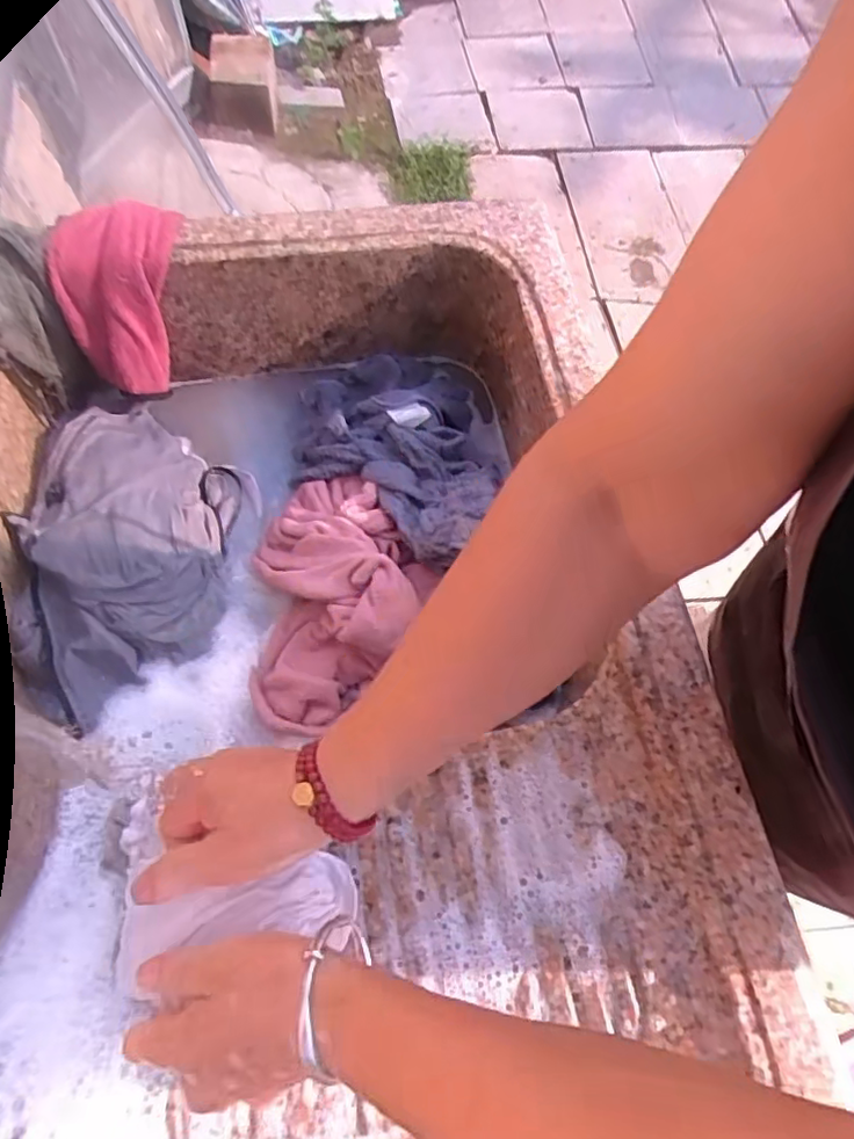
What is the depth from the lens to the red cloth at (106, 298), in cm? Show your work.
Edges: (122, 200), (122, 392)
Physical size across the view ≈ 16.1 cm
Size in pixels = 392 - 200 = 192 px
Focal length ≈ 670 px
Depth = focal length × physical size / size in pixels = 670 × 16.1 / 192 = 56.2 cm
